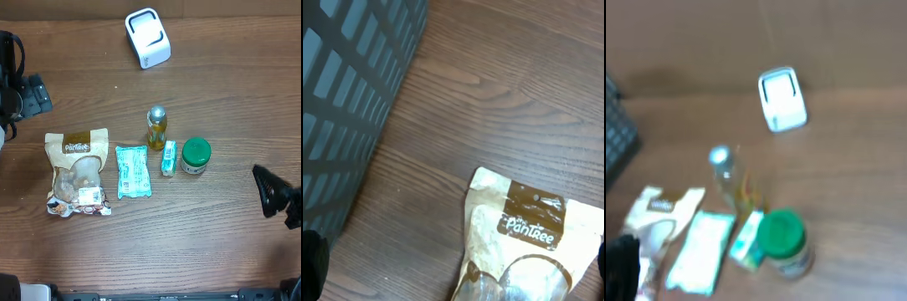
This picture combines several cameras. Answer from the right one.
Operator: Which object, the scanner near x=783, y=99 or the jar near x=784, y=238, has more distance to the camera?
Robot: That would be the scanner.
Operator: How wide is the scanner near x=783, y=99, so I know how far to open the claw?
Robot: I'd put it at 9.3 cm.
